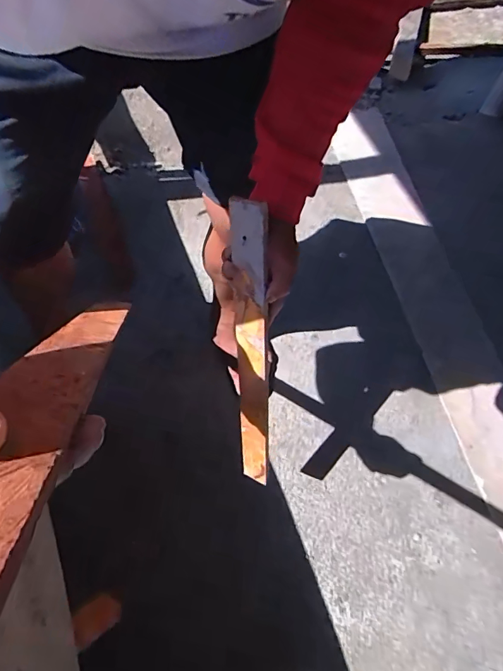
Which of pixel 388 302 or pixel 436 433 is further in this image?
pixel 388 302

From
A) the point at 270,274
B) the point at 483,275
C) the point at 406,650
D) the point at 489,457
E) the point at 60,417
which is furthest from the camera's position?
the point at 483,275

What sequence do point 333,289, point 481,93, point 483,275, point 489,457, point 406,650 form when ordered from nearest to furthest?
point 406,650 < point 489,457 < point 333,289 < point 483,275 < point 481,93

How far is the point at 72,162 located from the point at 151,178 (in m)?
0.723

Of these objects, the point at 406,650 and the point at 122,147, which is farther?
the point at 122,147

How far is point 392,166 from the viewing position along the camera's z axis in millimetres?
1305

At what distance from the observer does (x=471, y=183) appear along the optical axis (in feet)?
5.148

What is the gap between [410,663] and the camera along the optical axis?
2.346ft

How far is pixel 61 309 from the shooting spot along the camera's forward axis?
0.815m

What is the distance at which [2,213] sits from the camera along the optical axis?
52.4cm

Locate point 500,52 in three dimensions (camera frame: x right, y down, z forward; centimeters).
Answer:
(93.8, -106.9, 160.1)

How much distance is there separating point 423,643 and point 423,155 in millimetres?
1587

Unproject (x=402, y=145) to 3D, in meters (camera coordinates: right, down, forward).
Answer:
(0.595, -0.752, 1.675)

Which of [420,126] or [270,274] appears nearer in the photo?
[270,274]

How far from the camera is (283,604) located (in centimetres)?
75.2

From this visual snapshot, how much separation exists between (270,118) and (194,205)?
76.4cm

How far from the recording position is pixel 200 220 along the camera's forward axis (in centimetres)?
113.1

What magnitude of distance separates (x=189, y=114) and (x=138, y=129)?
2.633 ft

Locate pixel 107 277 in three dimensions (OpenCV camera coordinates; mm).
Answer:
(-369, -148, 1090)

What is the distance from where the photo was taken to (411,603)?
76.3 centimetres

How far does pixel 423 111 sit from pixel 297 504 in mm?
1555

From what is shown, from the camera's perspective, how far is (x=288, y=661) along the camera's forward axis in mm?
703

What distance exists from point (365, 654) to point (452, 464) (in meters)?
0.402
